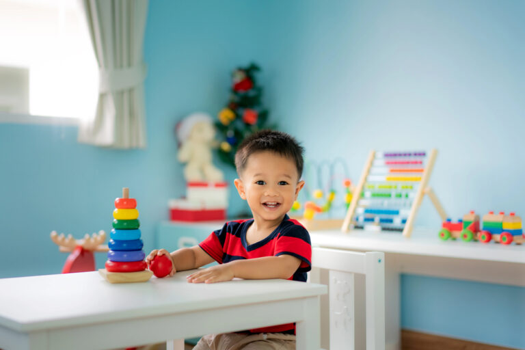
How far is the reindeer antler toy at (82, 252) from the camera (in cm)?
228.3
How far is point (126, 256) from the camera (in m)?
1.172
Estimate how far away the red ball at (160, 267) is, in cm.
124.3
